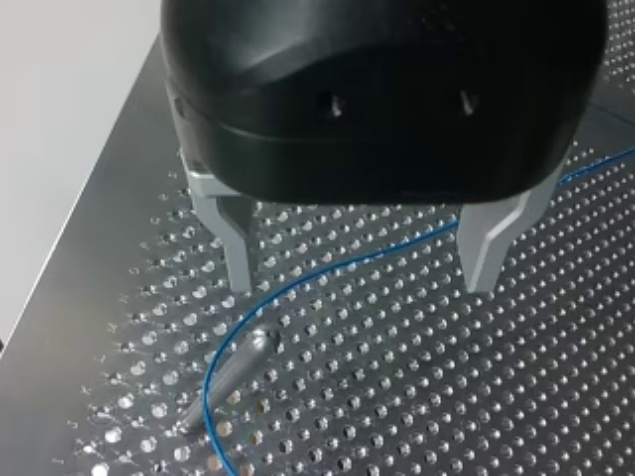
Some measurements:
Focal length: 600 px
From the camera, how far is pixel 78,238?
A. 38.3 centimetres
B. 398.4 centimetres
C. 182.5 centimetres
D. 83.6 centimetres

A.

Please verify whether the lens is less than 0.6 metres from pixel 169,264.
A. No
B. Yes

B.

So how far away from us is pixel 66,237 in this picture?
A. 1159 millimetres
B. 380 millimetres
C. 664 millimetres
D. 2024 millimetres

B.

